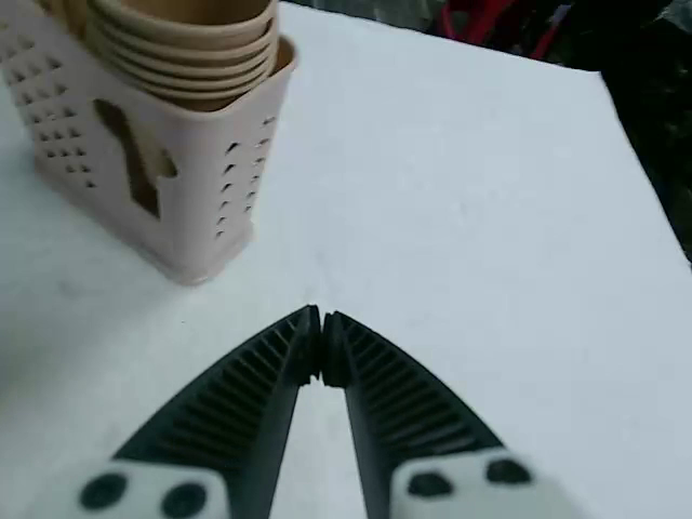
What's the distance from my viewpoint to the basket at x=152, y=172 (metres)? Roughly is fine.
About 0.24 m
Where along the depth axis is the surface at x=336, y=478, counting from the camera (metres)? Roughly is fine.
About 0.29 m
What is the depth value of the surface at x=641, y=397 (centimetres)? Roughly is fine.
About 39 cm
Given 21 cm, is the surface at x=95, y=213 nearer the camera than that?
Nope
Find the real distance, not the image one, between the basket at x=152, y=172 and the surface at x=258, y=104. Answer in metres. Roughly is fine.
About 0.07 m
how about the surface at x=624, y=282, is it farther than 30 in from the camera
Nope
